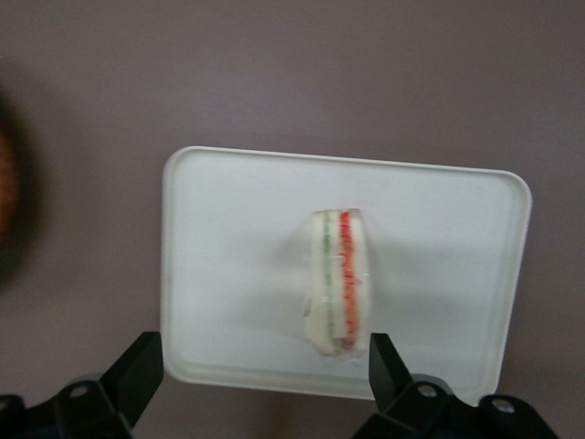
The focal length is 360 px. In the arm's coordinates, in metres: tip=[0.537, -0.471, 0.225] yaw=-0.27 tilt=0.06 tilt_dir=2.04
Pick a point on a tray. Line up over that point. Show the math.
Tray: at (228, 255)
Where the gripper would land: (291, 247)
Offset right in the picture ≈ -0.068 m
Offset up in the picture ≈ -0.009 m
Picture right, in the arm's axes = (cos(yaw), sin(yaw)) = (cos(-0.27), sin(-0.27)) = (0.964, -0.267)
Picture up, in the arm's axes = (-sin(yaw), cos(yaw)) = (0.267, 0.964)
Move = offset right × picture right + offset up × picture up = -0.068 × (0.964, -0.267) + (-0.009) × (0.267, 0.964) = (-0.068, 0.009) m
Target = tip + move = (0.537, -0.471) + (-0.068, 0.009) = (0.469, -0.462) m
Length of the move = √((-0.068)² + 0.009²) = 0.069 m
Lined up to begin with (within 0.02 m)? 0.069 ≥ 0.02, so no
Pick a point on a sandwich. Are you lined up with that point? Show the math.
Sandwich: at (340, 280)
Where the gripper would land: (291, 247)
Offset right in the picture ≈ 0.048 m
Offset up in the picture ≈ -0.018 m
Picture right, in the arm's axes = (cos(yaw), sin(yaw)) = (cos(-0.27), sin(-0.27)) = (0.964, -0.267)
Picture up, in the arm's axes = (-sin(yaw), cos(yaw)) = (0.267, 0.964)
Move = offset right × picture right + offset up × picture up = 0.048 × (0.964, -0.267) + (-0.018) × (0.267, 0.964) = (0.041, -0.030) m
Target = tip + move = (0.537, -0.471) + (0.041, -0.030) = (0.578, -0.501) m
Length of the move = √(0.041² + (-0.030)²) = 0.051 m
Lined up (within 0.02 m)? 0.051 ≥ 0.02, so no
